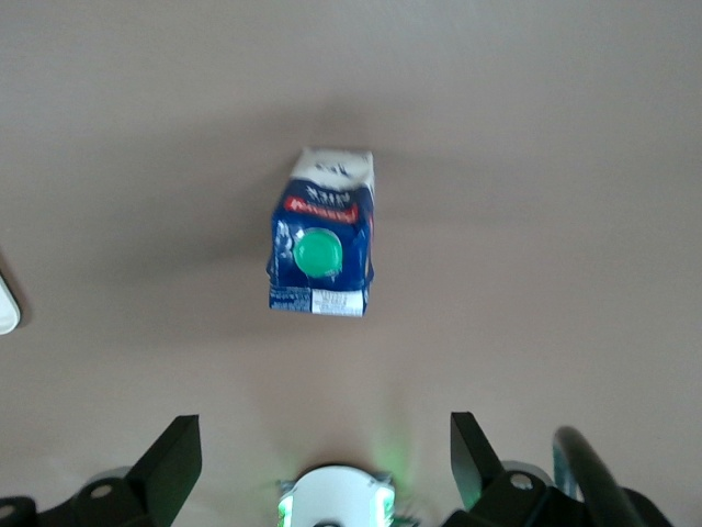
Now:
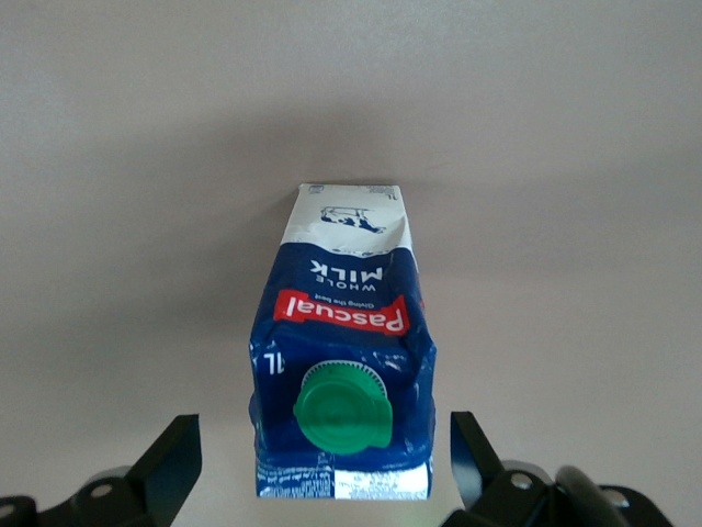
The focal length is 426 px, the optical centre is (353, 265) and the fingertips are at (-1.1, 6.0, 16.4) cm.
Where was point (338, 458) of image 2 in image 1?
[314, 282]
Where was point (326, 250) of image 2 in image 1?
[316, 183]
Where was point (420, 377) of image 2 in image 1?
[358, 239]
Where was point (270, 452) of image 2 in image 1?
[278, 279]
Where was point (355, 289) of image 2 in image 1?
[331, 202]
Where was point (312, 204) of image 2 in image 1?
[310, 158]
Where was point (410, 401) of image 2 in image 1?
[353, 251]
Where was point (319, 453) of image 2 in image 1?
[305, 282]
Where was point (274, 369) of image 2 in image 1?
[283, 232]
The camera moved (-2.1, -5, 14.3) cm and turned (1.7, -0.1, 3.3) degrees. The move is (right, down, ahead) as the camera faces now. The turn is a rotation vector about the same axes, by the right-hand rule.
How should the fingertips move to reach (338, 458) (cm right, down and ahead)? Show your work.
Same point in image 1: (314, 282)
Lens distortion: small
Corrected for the turn = (314, 282) rotated by (-1.7, 0.1, -3.3) degrees = (316, 297)
Shift in y = 297 - 458 = -161 px
Pixels from centre = 297 - 265 = 32 px
Depth = (focal length × move down - pixels from centre × move ahead) / shift = (426 × (-5) - 32 × 14.3) / (-161) = (-2130 - 457.6) / (-161) = -2587.6 / (-161) = 16.1 cm
Right of the camera = (x - centre x) × depth / focal length = (338 - 353) × 16.1 / 426 = -0.6 cm
Down from the camera = (y - centre y) × depth / focal length = (458 - 265) × 16.1 / 426 = 7.3 cm
Offset = (right, down, depth) - fingertips = (-0.6, 7.3, 16.1) - (-1.1, 6.0, 16.4) = (0.5, 1.3, -0.3) cm
Would closing now pinch that exact spot? maybe
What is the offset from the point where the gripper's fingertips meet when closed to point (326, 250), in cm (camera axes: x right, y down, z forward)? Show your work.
Same point in image 1: (316, 183)
Lens distortion: small
Corrected for the turn = (316, 183) rotated by (-1.7, 0.1, -3.3) degrees = (313, 198)
Shift in y = 198 - 250 = -52 px
Pixels from centre = 198 - 265 = -67 px
Depth = (focal length × move down - pixels from centre × move ahead) / shift = (426 × (-5) - (-67) × 14.3) / (-52) = (-2130 - (-958.1)) / (-52) = -1171.9 / (-52) = 22.5 cm
Right of the camera = (x - centre x) × depth / focal length = (326 - 353) × 22.5 / 426 = -1.4 cm
Down from the camera = (y - centre y) × depth / focal length = (250 - 265) × 22.5 / 426 = -0.8 cm
Offset = (right, down, depth) - fingertips = (-1.4, -0.8, 22.5) - (-1.1, 6.0, 16.4) = (-0.3, -6.8, 6.1) cm
Would closing now pinch that exact spot? no
